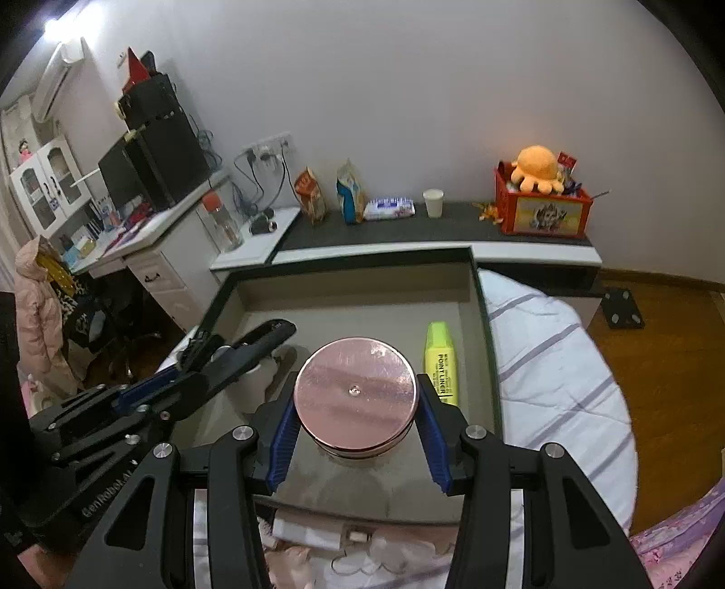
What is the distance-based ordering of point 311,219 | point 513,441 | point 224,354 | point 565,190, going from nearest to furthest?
1. point 513,441
2. point 224,354
3. point 565,190
4. point 311,219

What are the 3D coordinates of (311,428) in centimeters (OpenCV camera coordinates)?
(-1.6, 4.1, 9.1)

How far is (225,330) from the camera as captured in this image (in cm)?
30.6

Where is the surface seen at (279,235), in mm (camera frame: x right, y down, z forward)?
(-307, -300, 1055)

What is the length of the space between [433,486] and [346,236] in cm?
92.4

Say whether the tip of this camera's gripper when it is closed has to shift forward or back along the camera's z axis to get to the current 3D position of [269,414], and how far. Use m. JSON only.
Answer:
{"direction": "back", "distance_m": 0.042}

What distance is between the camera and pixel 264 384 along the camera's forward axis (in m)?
0.24

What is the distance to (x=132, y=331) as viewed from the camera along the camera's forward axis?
1.32 m

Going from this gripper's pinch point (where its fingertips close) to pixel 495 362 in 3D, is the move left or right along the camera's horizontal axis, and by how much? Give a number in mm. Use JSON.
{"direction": "right", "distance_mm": 91}

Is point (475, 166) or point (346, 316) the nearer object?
point (346, 316)

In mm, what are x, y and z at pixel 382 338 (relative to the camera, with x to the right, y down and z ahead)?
(25, 27, 272)

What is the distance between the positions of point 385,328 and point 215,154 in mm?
1272

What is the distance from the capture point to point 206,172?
1.00 meters

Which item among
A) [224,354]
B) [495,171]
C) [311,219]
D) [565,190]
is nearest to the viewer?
[224,354]

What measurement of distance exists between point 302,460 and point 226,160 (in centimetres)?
131.3

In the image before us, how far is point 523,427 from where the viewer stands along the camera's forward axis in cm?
18.0

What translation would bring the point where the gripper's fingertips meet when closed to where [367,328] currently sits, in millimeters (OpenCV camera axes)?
(9, -18, 155)

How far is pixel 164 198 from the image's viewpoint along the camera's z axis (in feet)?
2.81

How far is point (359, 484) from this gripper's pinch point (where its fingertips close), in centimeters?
10.9

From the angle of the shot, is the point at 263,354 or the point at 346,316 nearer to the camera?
the point at 263,354

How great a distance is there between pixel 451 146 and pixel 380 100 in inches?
12.17

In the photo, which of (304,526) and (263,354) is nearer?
(304,526)

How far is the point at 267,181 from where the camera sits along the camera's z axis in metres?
1.11

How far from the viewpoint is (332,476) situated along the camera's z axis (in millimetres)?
191

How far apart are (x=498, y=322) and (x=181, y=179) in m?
1.20

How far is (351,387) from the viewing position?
9.8 cm

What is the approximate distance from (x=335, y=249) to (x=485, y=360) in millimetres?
819
